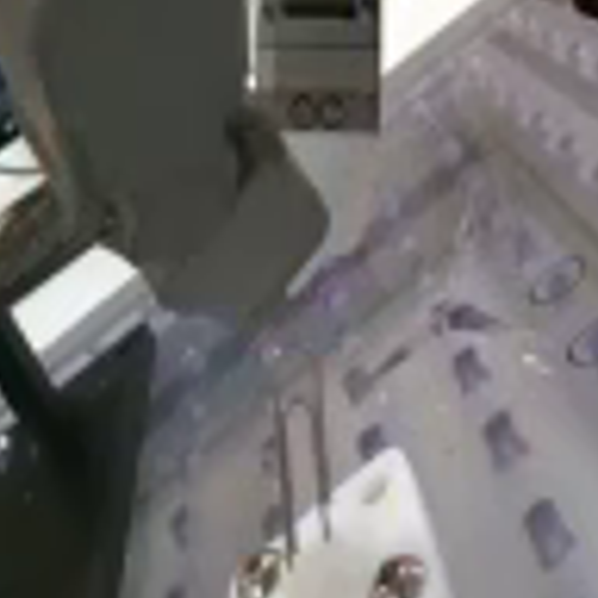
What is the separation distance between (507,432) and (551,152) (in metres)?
0.09

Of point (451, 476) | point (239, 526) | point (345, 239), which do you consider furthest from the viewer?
point (345, 239)

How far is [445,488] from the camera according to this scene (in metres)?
0.17

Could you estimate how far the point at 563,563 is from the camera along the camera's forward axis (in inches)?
5.45

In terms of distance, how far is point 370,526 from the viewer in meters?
0.16

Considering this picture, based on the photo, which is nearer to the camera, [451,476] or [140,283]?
[451,476]

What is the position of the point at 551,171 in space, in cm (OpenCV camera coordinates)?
(7.0, -2.7, 23.1)

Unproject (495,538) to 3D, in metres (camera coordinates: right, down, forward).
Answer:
(0.035, 0.032, 0.152)

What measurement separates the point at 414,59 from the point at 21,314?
1.250ft

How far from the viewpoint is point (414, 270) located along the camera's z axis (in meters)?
0.24

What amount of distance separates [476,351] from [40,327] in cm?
58.1

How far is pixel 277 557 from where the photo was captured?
175 millimetres

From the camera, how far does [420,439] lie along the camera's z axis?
186 millimetres

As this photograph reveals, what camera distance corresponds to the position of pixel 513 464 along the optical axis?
162mm

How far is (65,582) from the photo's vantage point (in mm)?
226

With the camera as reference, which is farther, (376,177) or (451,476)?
(376,177)

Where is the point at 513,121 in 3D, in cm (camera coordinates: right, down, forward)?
(7.0, -4.4, 27.1)

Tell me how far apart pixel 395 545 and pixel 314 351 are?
0.09 m

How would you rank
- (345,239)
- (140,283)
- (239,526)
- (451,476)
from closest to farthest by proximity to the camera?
(451,476)
(239,526)
(345,239)
(140,283)

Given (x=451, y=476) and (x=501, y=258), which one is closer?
(x=451, y=476)

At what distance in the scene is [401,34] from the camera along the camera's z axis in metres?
0.70

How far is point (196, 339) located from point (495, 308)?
135mm

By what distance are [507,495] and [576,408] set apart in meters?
0.02
